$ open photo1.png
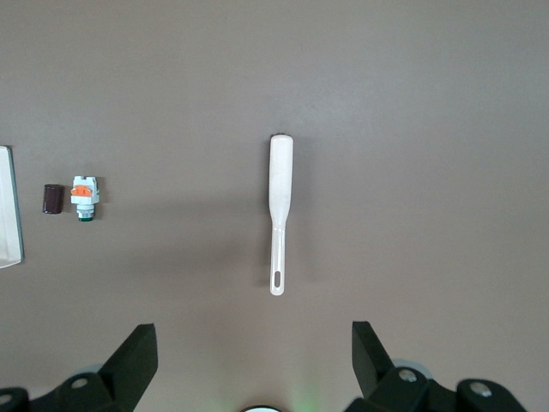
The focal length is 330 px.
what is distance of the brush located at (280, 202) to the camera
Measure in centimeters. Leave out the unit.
58.5
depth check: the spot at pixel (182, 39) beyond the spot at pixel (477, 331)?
no
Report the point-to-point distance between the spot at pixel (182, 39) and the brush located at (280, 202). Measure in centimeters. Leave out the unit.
33.3
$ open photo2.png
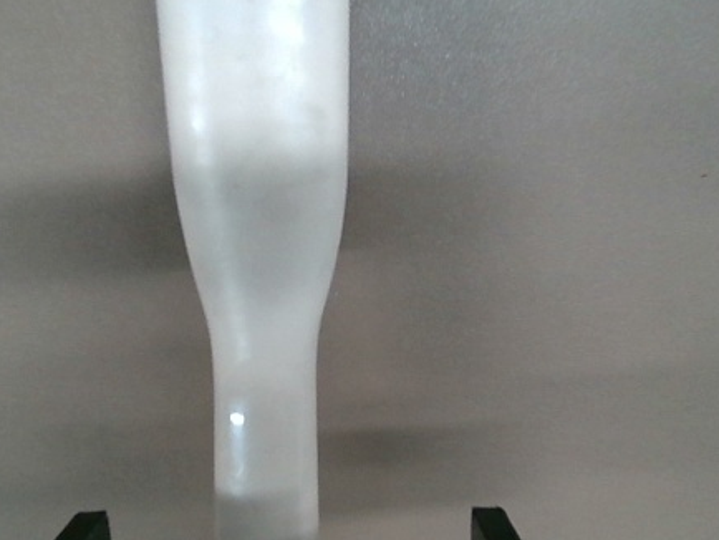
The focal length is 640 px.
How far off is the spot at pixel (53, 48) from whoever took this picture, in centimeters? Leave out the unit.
17.3
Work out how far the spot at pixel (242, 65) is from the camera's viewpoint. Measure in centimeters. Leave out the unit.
13.0
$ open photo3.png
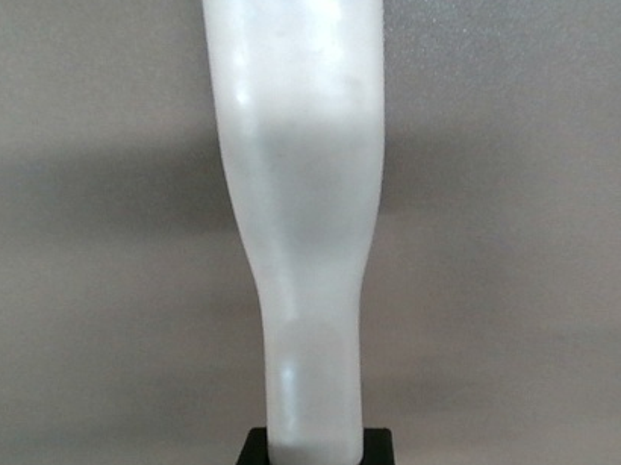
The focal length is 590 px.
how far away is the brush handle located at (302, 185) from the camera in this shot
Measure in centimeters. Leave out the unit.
13.7
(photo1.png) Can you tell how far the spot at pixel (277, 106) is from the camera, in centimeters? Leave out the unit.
60.0
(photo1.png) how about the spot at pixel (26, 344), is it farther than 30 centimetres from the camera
yes
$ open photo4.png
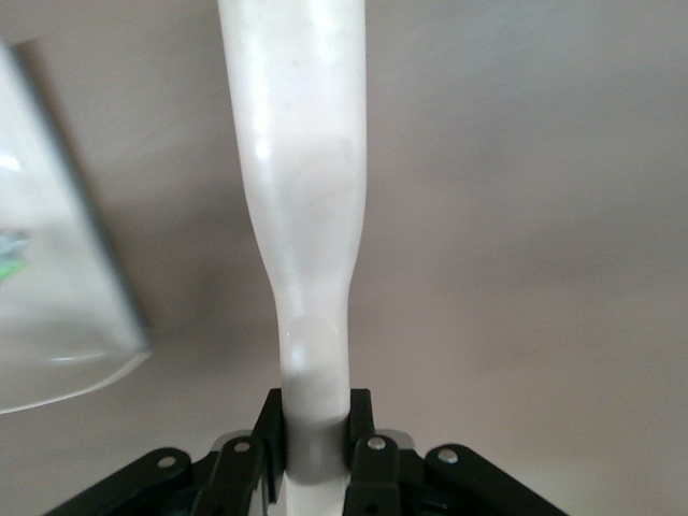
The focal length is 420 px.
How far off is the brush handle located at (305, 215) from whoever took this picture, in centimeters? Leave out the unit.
13.6
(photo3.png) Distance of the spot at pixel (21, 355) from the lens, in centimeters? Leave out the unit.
21.1
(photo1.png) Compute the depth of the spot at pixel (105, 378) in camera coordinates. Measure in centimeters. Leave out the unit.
11.4
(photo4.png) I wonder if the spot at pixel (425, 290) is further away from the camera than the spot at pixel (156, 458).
yes
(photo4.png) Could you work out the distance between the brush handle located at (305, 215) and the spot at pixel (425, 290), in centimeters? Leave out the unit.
20.6
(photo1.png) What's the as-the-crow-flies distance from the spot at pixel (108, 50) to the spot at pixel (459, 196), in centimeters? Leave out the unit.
69.8
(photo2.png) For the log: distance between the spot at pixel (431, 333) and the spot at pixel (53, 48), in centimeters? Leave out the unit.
13.5
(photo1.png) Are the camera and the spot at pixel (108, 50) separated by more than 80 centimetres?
no
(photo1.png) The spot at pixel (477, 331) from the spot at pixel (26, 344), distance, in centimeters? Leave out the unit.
94.5
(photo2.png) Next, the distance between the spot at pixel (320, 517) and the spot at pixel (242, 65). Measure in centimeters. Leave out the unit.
15.1
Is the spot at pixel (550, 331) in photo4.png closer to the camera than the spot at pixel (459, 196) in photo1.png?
yes
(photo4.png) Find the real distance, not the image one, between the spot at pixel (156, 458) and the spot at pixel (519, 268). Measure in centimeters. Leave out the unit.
28.6
